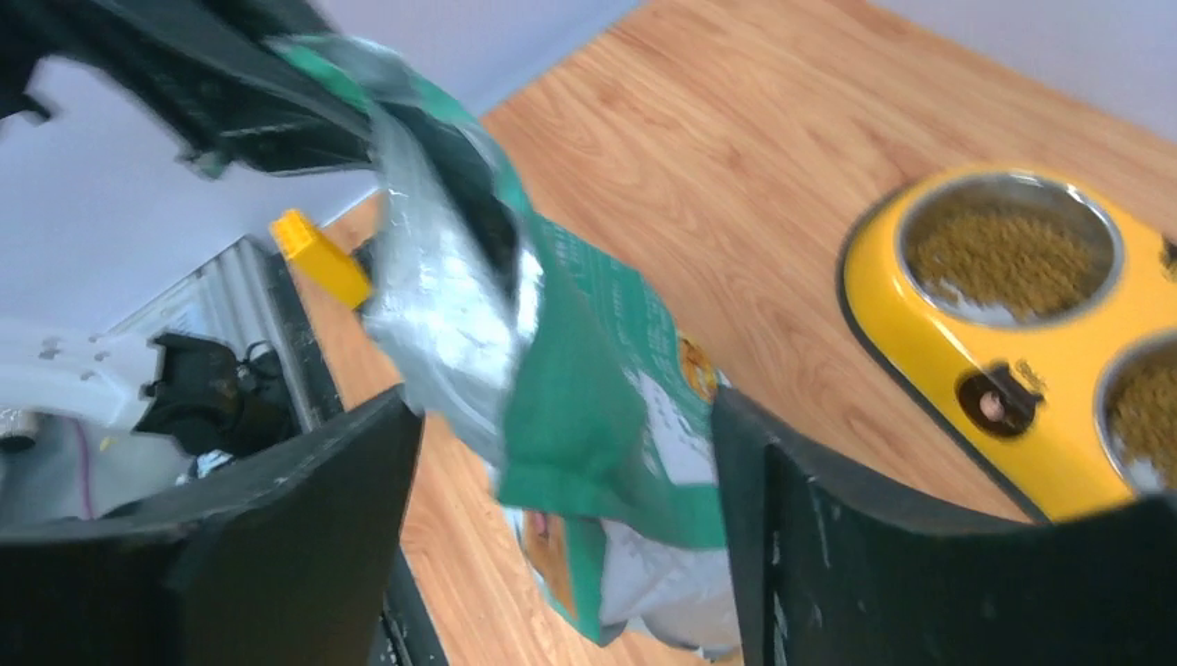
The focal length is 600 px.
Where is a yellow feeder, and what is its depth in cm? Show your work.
Location: (1044, 366)
Endpoints: (937, 421), (1134, 220)
Span in the image = sqrt((1134 - 937)**2 + (421 - 220)**2) = 281 px
True span ~ 19.0 cm
Distance from the camera = focal length * true span / span in the image = 600 * 19.0 / 281 = 40.6 cm
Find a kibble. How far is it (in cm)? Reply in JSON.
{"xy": [998, 257], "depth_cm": 45.1}
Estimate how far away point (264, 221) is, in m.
0.779
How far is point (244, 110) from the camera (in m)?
0.218
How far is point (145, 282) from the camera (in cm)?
75.0
